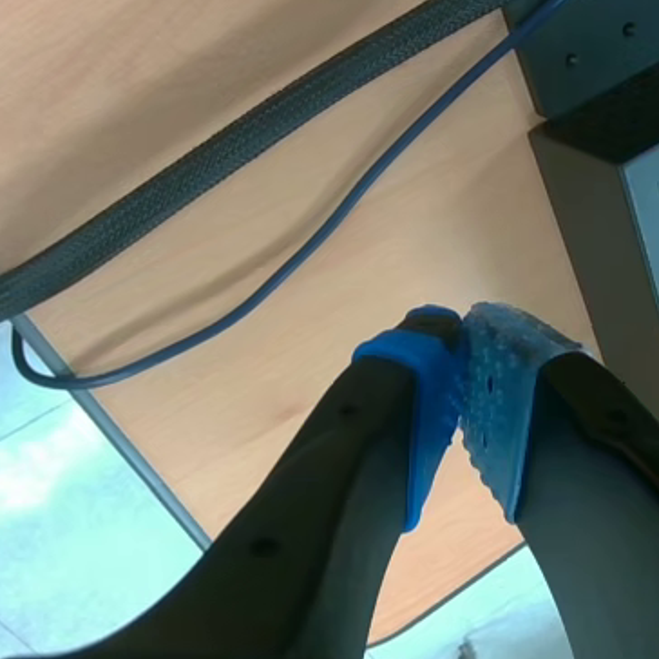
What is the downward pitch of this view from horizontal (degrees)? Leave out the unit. 63
